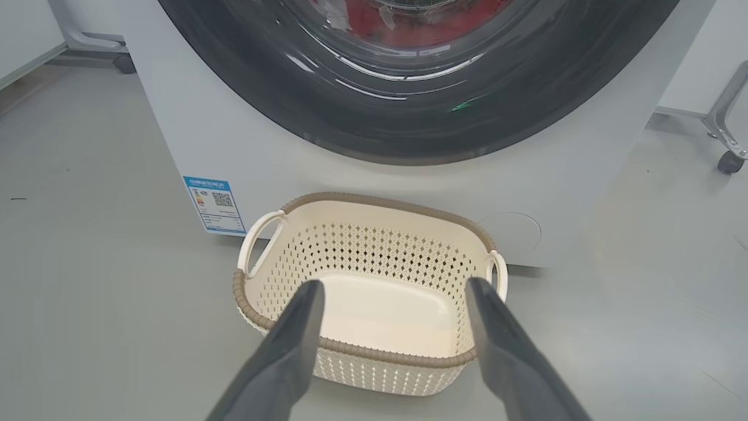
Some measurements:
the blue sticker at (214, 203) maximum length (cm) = 8.5
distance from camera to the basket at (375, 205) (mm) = 437
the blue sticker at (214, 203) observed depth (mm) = 467
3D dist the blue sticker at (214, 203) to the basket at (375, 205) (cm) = 21.4
